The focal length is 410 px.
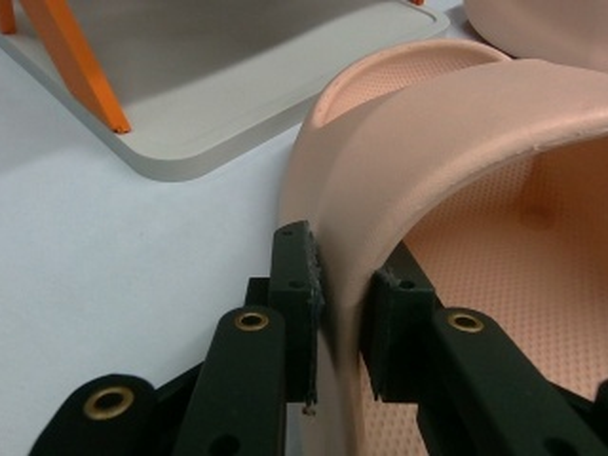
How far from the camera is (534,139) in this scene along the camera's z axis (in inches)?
2.88

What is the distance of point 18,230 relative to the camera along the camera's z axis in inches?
5.85

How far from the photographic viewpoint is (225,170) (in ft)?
0.594

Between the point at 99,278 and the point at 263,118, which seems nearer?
the point at 99,278

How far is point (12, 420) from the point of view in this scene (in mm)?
109

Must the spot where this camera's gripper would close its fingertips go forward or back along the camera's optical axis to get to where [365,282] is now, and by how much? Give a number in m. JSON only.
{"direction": "back", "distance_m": 0.031}

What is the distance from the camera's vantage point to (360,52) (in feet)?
0.808

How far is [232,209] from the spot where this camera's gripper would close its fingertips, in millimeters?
66

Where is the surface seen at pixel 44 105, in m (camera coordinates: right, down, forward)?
(-0.126, -0.059, 0.196)

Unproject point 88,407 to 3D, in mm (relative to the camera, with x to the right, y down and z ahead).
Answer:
(-28, 24, 53)

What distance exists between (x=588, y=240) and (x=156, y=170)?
0.573 ft

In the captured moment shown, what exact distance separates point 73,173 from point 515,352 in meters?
0.172

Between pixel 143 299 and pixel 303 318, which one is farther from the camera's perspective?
pixel 143 299

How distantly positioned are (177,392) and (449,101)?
78mm

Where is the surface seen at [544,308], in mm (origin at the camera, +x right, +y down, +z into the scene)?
(86, 29, 149)

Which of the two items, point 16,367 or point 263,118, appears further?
point 263,118

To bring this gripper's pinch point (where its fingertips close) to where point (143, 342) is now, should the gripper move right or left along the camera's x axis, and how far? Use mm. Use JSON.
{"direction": "left", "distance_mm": 57}

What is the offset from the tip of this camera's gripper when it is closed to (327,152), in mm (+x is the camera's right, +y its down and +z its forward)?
(-1, -29, 5)

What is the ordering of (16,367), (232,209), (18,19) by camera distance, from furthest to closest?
(18,19) → (232,209) → (16,367)

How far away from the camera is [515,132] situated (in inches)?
2.92

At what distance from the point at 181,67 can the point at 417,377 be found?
19.8 centimetres

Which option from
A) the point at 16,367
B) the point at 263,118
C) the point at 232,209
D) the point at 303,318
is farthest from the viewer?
the point at 263,118

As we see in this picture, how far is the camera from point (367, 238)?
0.267 ft

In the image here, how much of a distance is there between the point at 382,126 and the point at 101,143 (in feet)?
0.459

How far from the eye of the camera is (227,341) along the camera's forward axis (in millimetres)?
64

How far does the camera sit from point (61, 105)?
0.197 metres

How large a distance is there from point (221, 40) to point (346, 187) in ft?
0.606
